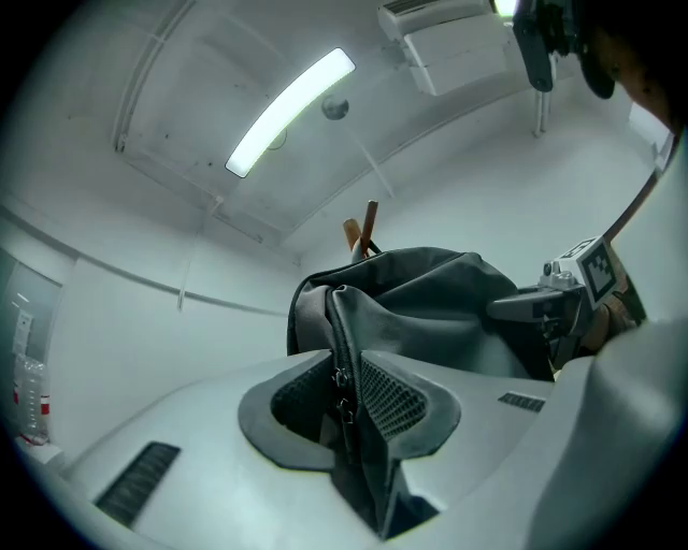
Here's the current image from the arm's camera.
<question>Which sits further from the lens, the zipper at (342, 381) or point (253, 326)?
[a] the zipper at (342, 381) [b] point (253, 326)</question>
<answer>b</answer>
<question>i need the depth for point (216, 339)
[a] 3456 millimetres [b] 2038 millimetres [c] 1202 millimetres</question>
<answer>c</answer>
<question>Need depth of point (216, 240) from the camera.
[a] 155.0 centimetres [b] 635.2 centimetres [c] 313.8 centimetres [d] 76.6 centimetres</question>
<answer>a</answer>
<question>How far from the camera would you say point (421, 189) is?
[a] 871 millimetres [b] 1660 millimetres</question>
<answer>b</answer>
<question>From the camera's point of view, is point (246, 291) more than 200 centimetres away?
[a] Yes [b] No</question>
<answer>b</answer>
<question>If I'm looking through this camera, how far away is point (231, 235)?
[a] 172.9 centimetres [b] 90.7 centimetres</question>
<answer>a</answer>
